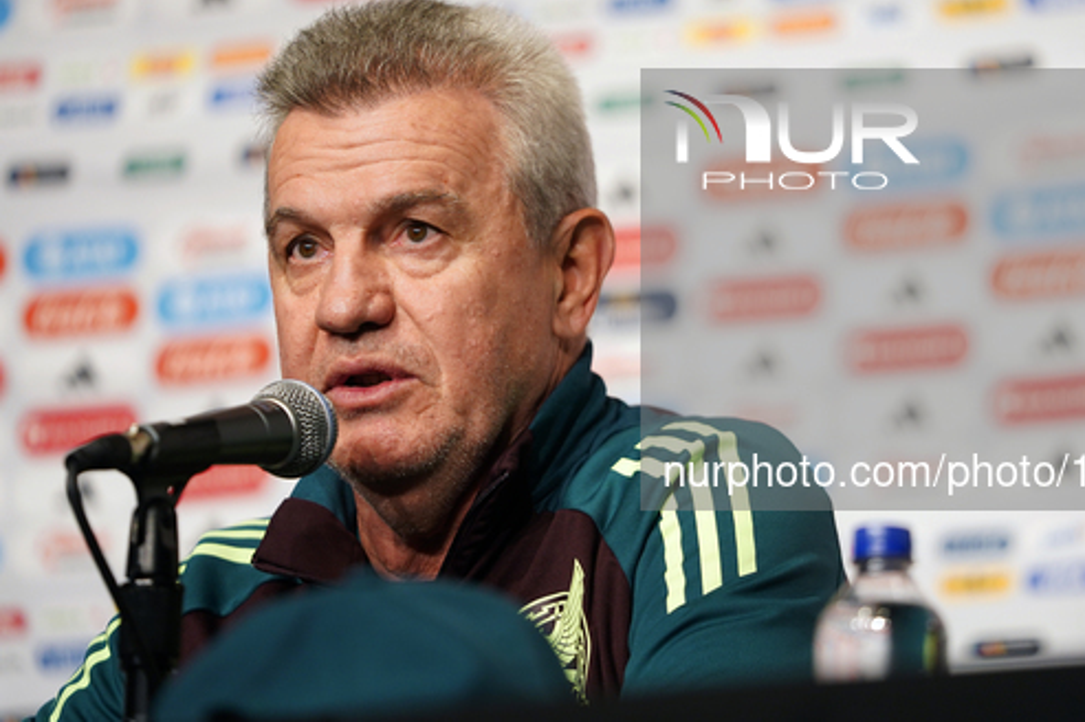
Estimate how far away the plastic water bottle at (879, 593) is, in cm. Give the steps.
Opposite edges: (879, 523), (879, 680)
Real size across the view ≈ 7.3 cm
Apparent size = 680 - 523 = 157 px
Focal length ≈ 11380 px
Distance = focal length * real size / apparent size = 11380 * 7.3 / 157 = 529.1 cm
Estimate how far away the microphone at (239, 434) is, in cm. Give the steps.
Opposite edges: (70, 453), (331, 453)
Real size across the view ≈ 12.3 cm
Apparent size = 331 - 70 = 261 px
Distance = focal length * real size / apparent size = 11380 * 12.3 / 261 = 536.3 cm
